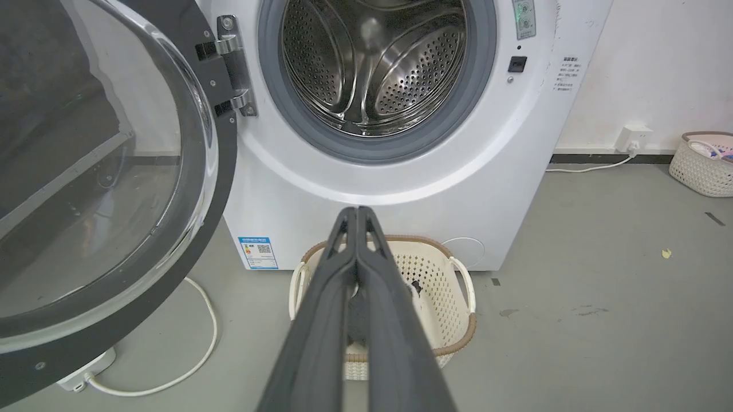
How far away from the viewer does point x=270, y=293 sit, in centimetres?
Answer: About 65.3 cm.
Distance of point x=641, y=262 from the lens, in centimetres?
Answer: About 70.0 cm.
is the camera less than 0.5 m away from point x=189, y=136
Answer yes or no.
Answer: Yes.
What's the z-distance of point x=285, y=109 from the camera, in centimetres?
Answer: About 44.4 cm.
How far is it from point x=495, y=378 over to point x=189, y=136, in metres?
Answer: About 0.629 m.
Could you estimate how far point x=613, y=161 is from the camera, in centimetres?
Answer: About 105.5 cm.
